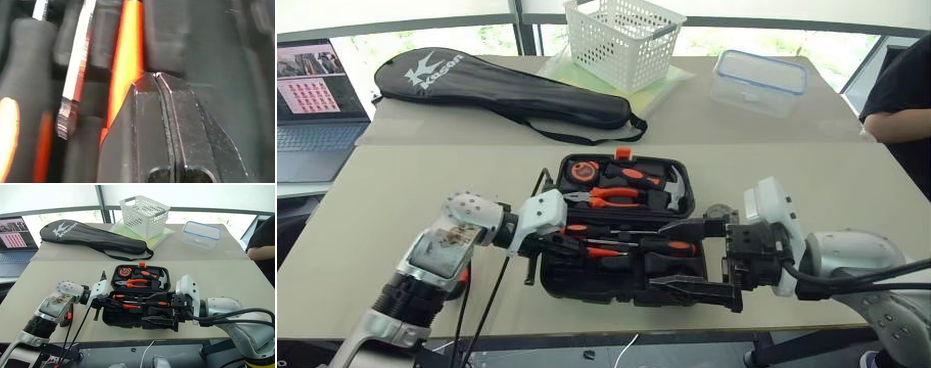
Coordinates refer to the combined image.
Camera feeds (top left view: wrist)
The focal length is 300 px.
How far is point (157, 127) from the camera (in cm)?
6.5
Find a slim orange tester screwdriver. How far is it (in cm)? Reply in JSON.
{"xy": [126, 56], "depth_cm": 11.8}
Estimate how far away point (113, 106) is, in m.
0.11
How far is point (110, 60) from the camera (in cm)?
12.4
